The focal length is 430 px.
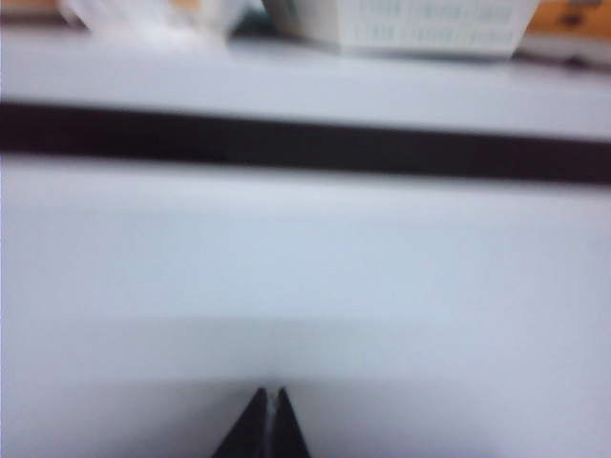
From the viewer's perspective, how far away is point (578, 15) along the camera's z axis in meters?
0.262

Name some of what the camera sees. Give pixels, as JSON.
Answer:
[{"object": "handle", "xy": [305, 143]}]

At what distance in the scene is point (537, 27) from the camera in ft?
0.924

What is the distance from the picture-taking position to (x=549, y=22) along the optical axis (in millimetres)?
275

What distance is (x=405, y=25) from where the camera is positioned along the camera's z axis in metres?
0.202

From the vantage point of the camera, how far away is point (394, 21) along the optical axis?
199mm

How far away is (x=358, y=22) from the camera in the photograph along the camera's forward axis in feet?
0.641
